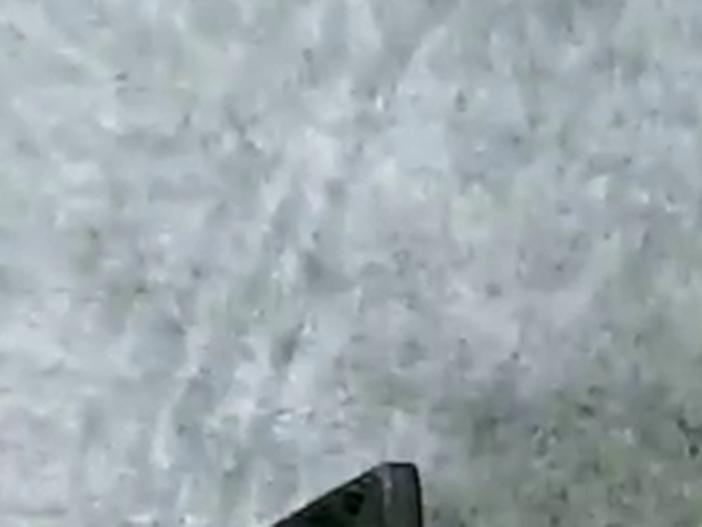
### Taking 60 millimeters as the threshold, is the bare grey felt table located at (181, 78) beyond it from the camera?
Yes.

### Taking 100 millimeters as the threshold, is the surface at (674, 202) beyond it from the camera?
Yes.

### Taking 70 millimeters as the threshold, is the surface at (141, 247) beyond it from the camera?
Yes.

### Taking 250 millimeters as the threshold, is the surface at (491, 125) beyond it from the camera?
No.

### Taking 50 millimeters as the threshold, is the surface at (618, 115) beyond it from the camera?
Yes.

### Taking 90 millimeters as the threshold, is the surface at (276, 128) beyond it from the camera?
Yes.

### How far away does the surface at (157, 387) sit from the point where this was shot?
Approx. 137 millimeters.

